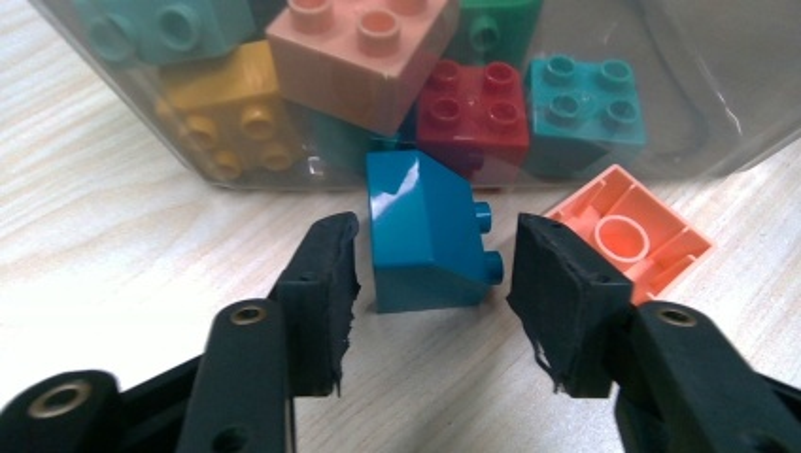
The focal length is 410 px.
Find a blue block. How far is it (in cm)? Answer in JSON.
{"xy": [429, 231], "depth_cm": 9.2}
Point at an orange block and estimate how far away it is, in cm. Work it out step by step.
Position in the image: (630, 231)
Edge pixels: (586, 187), (678, 277)
Apparent size = sqrt((678 - 586)^2 + (277 - 187)^2) = 129 px
True size: about 2.9 cm
Distance = focal length * true size / apparent size = 410 * 2.9 / 129 = 9.2 cm
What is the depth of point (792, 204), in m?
0.134
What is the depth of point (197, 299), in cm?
11.6
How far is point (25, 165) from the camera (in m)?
0.139
